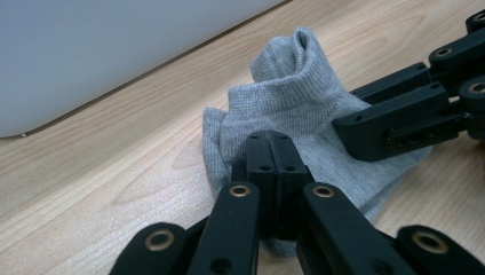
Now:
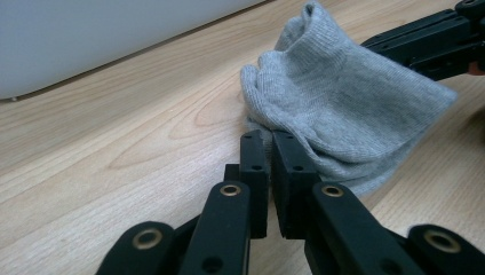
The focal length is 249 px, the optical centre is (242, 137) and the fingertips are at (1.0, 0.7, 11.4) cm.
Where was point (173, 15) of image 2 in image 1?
[174, 35]
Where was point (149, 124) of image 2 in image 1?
[153, 153]
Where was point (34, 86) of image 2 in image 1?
[43, 120]
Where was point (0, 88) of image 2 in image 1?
[10, 126]
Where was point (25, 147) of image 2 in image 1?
[34, 184]
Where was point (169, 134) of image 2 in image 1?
[174, 163]
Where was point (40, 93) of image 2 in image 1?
[49, 126]
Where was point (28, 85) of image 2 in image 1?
[35, 119]
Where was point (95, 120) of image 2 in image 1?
[100, 152]
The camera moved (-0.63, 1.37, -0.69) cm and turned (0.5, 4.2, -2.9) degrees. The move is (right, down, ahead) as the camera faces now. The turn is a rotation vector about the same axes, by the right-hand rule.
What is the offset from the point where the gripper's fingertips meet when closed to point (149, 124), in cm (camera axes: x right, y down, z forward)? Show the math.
Match in image 1: (153, 153)
Lens distortion: small
Without the rotation = (153, 153) rotated by (-0.5, -4.2, 2.9) degrees = (131, 151)
Parallax in y = 151 - 124 = 27 px
Pixels from centre = 151 - 137 = 14 px
Depth = (focal length · move down - pixels from centre · move ahead) / parallax = (249 · 1.37 - 14 · (-0.69)) / 27 = (341.13 - (-9.66)) / 27 = 350.79 / 27 = 13.0 cm
Right of the camera = (x - centre x) · depth / focal length = (149 - 242) · 13.0 / 249 = -4.9 cm
Down from the camera = (y - centre y) · depth / focal length = (124 - 137) · 13.0 / 249 = -0.7 cm
From the fingertips = (right, down, depth) - fingertips = (-4.9, -0.7, 13.0) - (1.0, 0.7, 11.4) = (-5.9, -1.4, 1.6) cm
Would closing now pinch that exact spot? no
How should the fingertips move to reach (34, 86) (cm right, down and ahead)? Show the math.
Match in image 1: (43, 120)
Lens distortion: small
Without the rotation = (43, 120) rotated by (-0.5, -4.2, 2.9) degrees = (13, 110)
Parallax in y = 110 - 86 = 24 px
Pixels from centre = 110 - 137 = -27 px
Depth = (focal length · move down - pixels from centre · move ahead) / parallax = (249 · 1.37 - (-27) · (-0.69)) / 24 = (341.13 - 18.63) / 24 = 322.5 / 24 = 13.4 cm
Right of the camera = (x - centre x) · depth / focal length = (34 - 242) · 13.4 / 249 = -11.2 cm
Down from the camera = (y - centre y) · depth / focal length = (86 - 137) · 13.4 / 249 = -2.7 cm
From the fingertips = (right, down, depth) - fingertips = (-11.2, -2.7, 13.4) - (1.0, 0.7, 11.4) = (-12.2, -3.4, 2.0) cm
Would closing now pinch that exact spot? no
